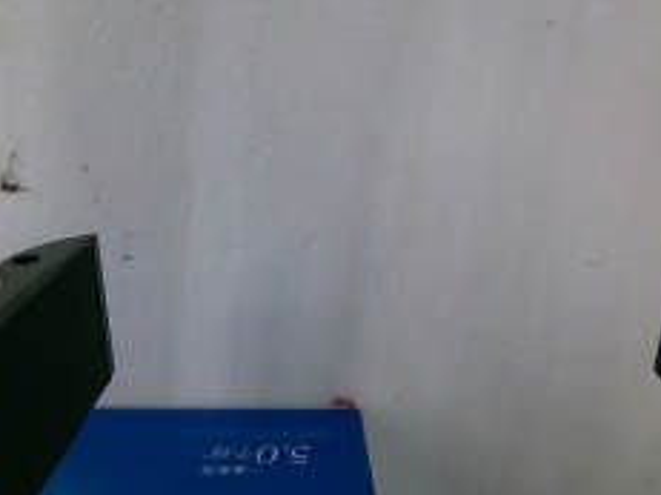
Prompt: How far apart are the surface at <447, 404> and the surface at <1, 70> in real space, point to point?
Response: About 18.7 cm

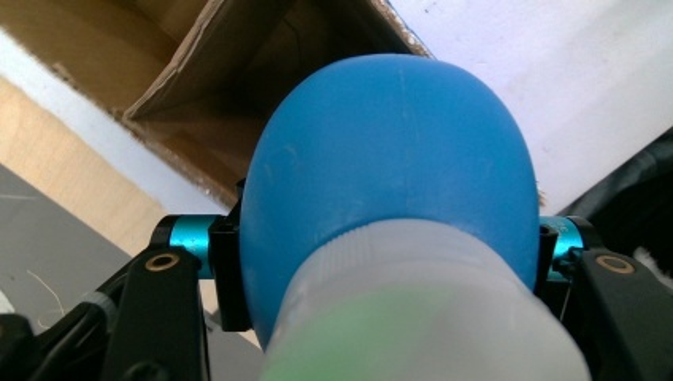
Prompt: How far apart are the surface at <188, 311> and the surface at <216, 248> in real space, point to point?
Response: About 3.1 cm

